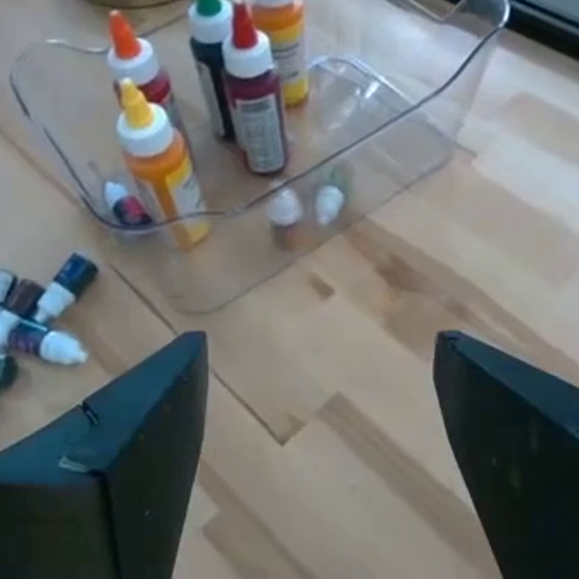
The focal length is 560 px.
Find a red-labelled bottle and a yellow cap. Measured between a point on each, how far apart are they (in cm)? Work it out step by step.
Red-labelled bottle: pixel (254, 87), depth ≈ 32.9 cm
Yellow cap: pixel (135, 105), depth ≈ 28.5 cm
Difference across the image ≈ 6.3 cm
Depth difference = 32.9 - 28.5 = 4.4 cm
Straight-line distance = sqrt(difference across the image^2 + depth difference^2) = sqrt(6.3^2 + 4.4^2) = 7.7 cm
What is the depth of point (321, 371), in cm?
31.4
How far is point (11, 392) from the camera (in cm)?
32.5
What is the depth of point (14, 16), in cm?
53.3
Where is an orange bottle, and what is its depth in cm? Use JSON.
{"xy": [154, 145], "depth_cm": 29.7}
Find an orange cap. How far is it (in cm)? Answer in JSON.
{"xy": [128, 47], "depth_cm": 31.4}
